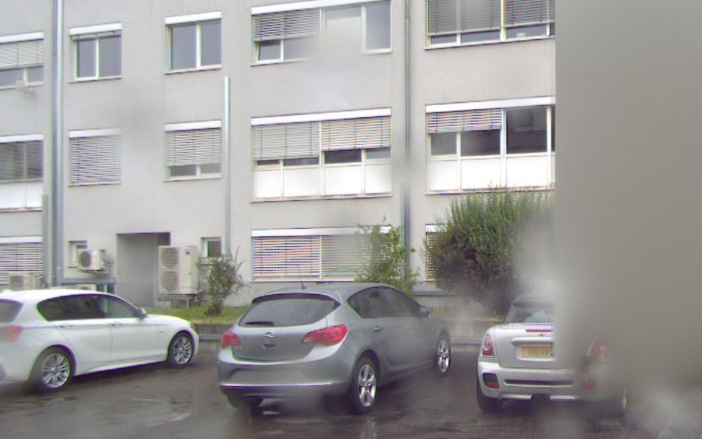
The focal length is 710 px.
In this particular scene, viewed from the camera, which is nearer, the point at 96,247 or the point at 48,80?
the point at 96,247

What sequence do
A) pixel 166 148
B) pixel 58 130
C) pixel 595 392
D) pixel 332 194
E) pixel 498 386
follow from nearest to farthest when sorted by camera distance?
pixel 595 392 → pixel 498 386 → pixel 332 194 → pixel 166 148 → pixel 58 130

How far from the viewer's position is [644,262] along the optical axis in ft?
54.2

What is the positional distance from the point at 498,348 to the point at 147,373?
7030 millimetres

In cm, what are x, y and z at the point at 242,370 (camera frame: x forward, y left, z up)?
(825, 118, -163)

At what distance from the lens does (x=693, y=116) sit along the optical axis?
53.9ft

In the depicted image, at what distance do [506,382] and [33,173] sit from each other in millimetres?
20470

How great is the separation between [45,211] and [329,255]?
30.8 feet

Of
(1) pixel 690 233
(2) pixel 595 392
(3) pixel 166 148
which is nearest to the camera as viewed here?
(2) pixel 595 392

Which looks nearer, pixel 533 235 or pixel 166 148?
pixel 533 235

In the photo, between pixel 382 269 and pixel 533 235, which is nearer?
pixel 533 235

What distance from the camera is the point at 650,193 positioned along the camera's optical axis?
16.6 metres

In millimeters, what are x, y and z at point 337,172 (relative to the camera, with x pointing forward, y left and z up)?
(20296, 305, 1254)

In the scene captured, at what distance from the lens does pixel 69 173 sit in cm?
2402

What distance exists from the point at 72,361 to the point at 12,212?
48.4 ft

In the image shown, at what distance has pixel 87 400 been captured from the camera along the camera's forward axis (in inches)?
459

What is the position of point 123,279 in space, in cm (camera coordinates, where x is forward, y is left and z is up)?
(2340, 680, -181)

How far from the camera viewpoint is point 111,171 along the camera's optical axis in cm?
2334

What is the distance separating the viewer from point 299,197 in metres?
20.5

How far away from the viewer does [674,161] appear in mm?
16382

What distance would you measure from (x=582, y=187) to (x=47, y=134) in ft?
54.3

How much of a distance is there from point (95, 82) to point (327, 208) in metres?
8.57

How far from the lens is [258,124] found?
2126cm
